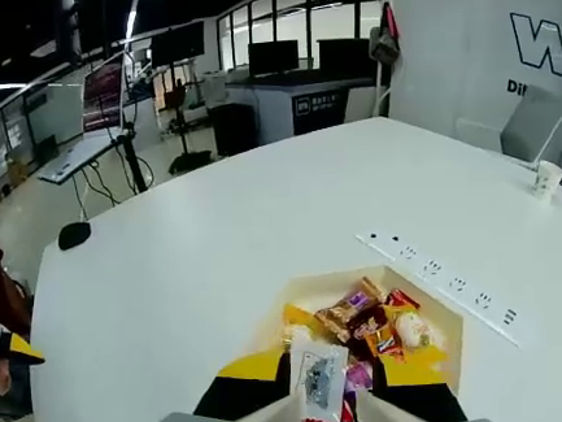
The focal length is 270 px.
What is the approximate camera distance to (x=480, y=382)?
0.176 m

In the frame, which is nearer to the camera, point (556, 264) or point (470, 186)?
point (556, 264)

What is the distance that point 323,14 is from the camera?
329.7 cm

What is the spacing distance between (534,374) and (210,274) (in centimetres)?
42.6

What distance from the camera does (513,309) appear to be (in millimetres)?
233

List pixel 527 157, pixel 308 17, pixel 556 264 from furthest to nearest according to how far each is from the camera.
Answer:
pixel 308 17 > pixel 527 157 > pixel 556 264

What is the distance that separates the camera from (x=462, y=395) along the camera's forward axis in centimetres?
17.2

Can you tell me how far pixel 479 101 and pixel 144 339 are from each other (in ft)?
8.562

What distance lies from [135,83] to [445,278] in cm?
463.4

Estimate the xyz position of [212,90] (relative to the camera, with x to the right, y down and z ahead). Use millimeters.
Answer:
(-1236, -2062, 4292)

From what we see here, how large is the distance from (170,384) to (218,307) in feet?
0.378

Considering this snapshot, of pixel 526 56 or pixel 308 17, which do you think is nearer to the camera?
pixel 526 56

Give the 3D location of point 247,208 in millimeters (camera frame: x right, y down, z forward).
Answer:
(-61, -5, 496)

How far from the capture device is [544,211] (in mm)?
386

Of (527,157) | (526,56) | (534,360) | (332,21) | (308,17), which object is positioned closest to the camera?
(534,360)

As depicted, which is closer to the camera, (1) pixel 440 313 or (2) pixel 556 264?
(1) pixel 440 313

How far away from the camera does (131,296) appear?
0.342 m

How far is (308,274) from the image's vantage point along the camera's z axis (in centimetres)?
34.5

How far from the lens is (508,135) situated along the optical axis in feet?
3.383

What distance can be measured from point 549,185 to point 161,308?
2.592 ft

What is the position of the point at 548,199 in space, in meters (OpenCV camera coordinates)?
(0.614, -0.044, 0.410)

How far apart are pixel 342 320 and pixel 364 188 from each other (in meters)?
0.327

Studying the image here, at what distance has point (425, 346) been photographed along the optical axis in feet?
0.685
